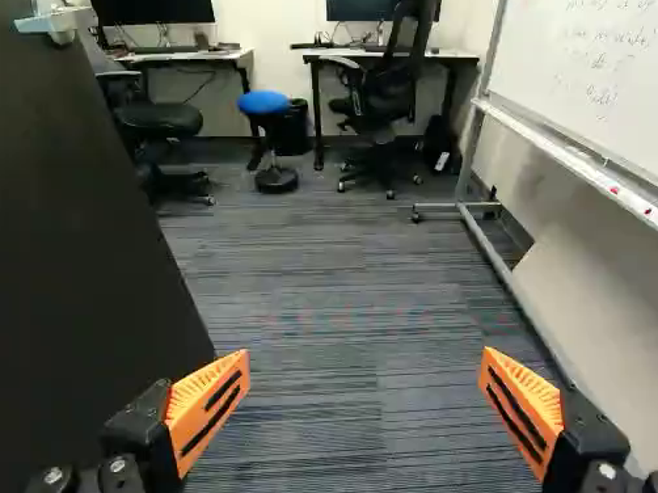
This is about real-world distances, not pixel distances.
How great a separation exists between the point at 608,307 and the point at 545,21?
99.7 centimetres

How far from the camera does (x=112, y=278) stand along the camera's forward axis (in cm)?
65.7

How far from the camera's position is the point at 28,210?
488mm

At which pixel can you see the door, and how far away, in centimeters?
(45, 247), 51.1 centimeters

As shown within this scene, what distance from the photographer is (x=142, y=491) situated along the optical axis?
3.63 inches

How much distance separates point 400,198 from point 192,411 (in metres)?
2.20

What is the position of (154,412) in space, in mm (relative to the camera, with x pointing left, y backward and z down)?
(69, -121, 65)

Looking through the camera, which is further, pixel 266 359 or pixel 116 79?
pixel 116 79

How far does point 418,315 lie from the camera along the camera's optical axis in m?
1.30

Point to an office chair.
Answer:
(383, 83)

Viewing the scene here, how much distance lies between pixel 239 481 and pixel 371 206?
66.82 inches

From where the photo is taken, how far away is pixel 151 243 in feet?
2.72

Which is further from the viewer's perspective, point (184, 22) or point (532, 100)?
point (184, 22)

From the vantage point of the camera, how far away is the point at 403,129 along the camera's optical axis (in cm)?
295.3

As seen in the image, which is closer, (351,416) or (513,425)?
(513,425)

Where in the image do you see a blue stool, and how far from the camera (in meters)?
(264, 104), 2.025 meters

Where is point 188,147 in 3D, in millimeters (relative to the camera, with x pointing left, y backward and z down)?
(1305, -3172, -906)

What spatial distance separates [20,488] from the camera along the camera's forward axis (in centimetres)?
40.1

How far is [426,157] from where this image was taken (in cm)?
274.4

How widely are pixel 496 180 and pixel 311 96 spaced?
5.659 feet
